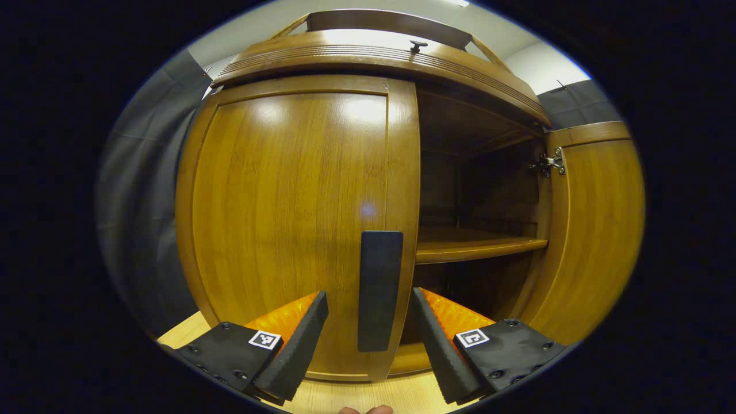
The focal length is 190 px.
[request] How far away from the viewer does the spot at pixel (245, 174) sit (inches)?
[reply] 6.5 inches.
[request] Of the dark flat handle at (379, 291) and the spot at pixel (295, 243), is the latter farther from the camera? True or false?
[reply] True.
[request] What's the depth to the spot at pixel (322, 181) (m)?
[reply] 0.174 metres.
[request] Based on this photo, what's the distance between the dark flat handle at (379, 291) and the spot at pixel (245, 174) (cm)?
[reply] 18.7 centimetres.
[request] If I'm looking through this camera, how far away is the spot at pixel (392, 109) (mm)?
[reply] 175 millimetres.
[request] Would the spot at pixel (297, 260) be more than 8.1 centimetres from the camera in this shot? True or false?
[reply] True.
